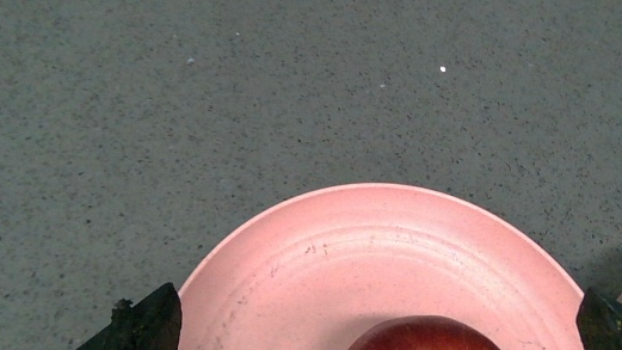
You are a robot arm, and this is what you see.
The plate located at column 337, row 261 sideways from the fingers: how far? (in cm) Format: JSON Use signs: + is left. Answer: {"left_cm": 0.6}
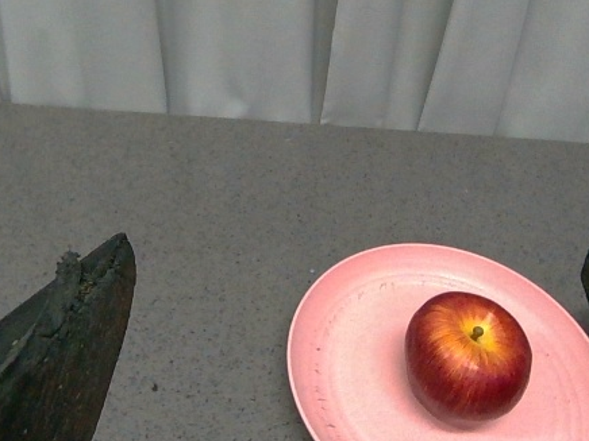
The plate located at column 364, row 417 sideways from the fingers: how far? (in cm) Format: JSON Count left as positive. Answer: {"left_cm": -3.0}
